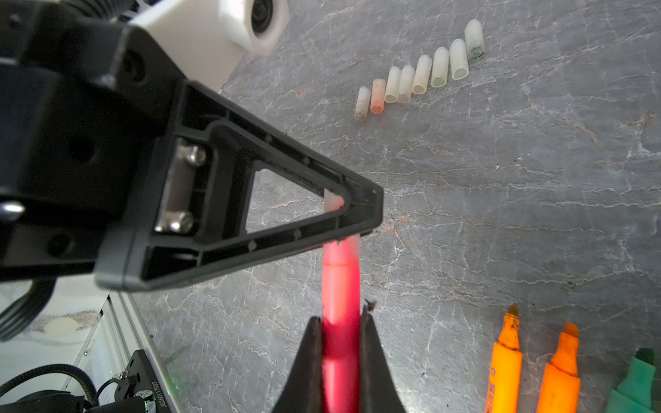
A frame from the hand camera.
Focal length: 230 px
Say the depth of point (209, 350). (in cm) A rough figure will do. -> 30 centimetres.
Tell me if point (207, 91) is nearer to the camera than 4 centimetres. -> No.
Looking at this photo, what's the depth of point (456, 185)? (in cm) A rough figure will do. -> 21 centimetres.
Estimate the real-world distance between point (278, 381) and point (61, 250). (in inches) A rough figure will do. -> 9 inches.
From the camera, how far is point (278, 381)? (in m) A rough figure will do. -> 0.24 metres.
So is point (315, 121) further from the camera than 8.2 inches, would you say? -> Yes.
